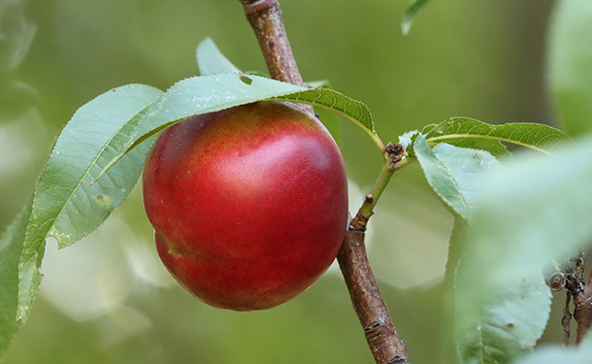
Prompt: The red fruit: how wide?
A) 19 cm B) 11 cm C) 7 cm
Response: C

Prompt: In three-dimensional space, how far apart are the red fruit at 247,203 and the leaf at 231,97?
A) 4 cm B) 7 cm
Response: A

